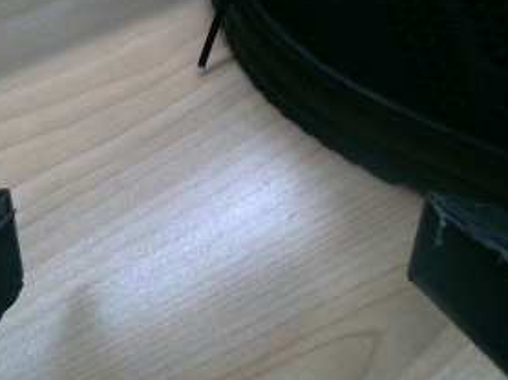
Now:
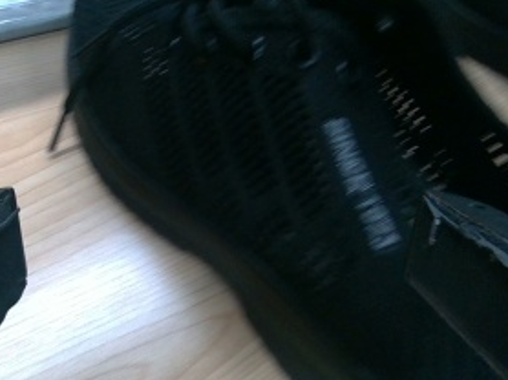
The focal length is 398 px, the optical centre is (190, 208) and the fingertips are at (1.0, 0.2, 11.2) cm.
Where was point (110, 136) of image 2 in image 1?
[289, 33]
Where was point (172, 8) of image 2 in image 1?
out of view
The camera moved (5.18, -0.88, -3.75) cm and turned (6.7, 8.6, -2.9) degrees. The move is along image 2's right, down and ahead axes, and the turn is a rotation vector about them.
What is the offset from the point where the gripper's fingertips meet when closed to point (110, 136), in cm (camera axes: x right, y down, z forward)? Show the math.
Match in image 1: (289, 33)
Lens distortion: small
With the camera's turn undone = (289, 33) rotated by (-6.7, -8.6, 2.9) degrees = (232, 93)
Parallax in x = 232 - 110 = 122 px
Pixels from centre = 232 - 190 = 42 px
Depth = (focal length · move right - pixels from centre · move ahead) / parallax = (398 · 5.18 - 42 · (-3.75)) / 122 = (2061.64 - (-157.5)) / 122 = 2219.14 / 122 = 18.2 cm
Right of the camera = (x - centre x) · depth / focal length = (110 - 190) · 18.2 / 398 = -3.7 cm
Down from the camera = (y - centre y) · depth / focal length = (136 - 208) · 18.2 / 398 = -3.3 cm
From the fingertips = (right, down, depth) - fingertips = (-3.7, -3.3, 18.2) - (1.0, 0.2, 11.2) = (-4.7, -3.5, 7.0) cm
Between the fingers? no
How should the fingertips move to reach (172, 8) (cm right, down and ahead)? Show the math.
Match in image 1: out of view, so can't triangulate
Estimated depth ≈ 17.3 cm
Right of the camera = (x - centre x) · depth / focal length = (172 - 190) · 17.3 / 398 = -0.8 cm
Down from the camera = (y - centre y) · depth / focal length = (8 - 208) · 17.3 / 398 = -8.7 cm
From the fingertips = (right, down, depth) - fingertips = (-0.8, -8.7, 17.3) - (1.0, 0.2, 11.2) = (-1.8, -8.9, 6.1) cm
Between the fingers? no
